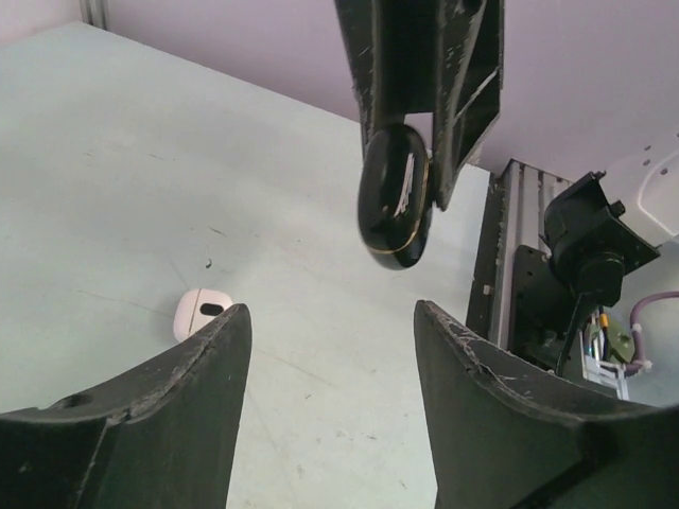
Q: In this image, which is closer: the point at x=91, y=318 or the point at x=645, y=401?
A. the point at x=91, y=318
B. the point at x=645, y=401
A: A
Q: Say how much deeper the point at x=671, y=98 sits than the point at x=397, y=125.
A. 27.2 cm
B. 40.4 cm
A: B
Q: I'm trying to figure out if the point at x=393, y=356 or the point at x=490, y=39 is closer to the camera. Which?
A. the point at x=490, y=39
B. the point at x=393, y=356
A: A
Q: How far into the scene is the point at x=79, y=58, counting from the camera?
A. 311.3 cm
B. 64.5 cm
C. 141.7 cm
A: B
